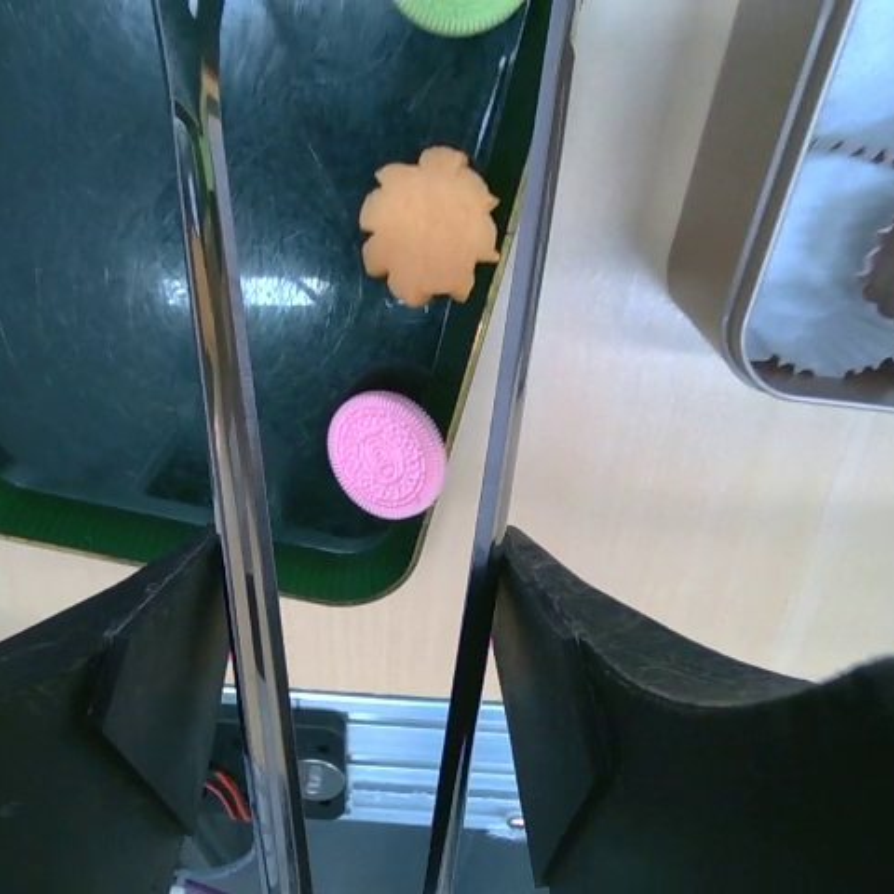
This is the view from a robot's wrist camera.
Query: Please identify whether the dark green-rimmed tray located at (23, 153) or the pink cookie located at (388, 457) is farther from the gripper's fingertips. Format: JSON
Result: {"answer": "dark green-rimmed tray"}
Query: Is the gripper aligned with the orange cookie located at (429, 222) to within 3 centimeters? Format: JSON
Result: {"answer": true}
